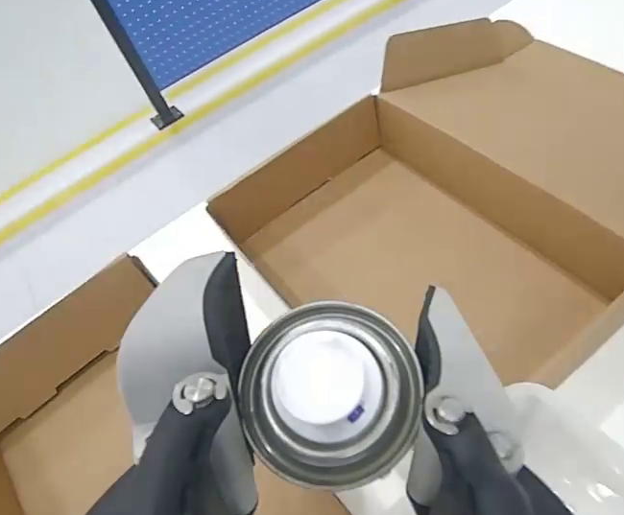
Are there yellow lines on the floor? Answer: Yes, two yellow lines
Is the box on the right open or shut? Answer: Open and empty
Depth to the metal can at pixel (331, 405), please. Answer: approx. 103 mm
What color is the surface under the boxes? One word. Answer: White
